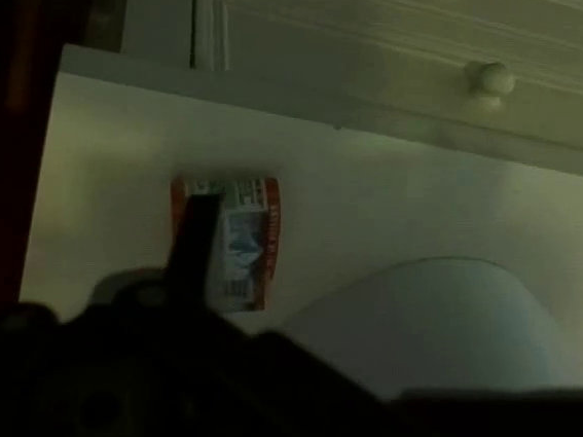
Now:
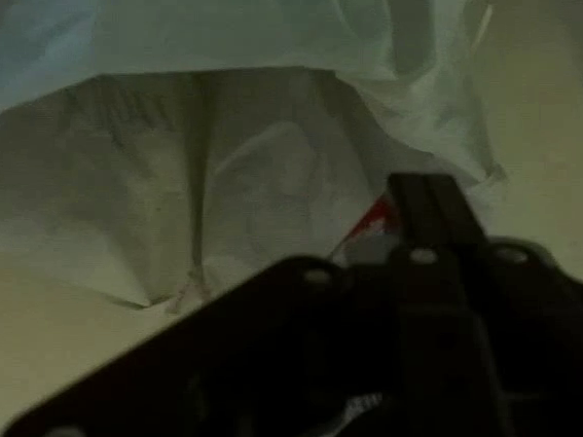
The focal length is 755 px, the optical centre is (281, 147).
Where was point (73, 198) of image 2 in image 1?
out of view
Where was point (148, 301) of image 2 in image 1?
out of view
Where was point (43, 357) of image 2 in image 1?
out of view
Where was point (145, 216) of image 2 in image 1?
out of view
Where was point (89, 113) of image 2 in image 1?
out of view
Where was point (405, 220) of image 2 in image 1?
on the gripper
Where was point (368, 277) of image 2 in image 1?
on the gripper
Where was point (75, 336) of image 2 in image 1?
out of view
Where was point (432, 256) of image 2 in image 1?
on the gripper
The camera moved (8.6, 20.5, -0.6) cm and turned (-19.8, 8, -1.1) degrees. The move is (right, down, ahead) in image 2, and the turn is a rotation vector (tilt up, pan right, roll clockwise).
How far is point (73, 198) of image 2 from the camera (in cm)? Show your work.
Match in image 1: out of view, so can't triangulate
Estimated depth: about 41.1 cm
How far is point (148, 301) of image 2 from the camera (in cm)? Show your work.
Match in image 1: out of view, so can't triangulate
Estimated depth: about 43.2 cm
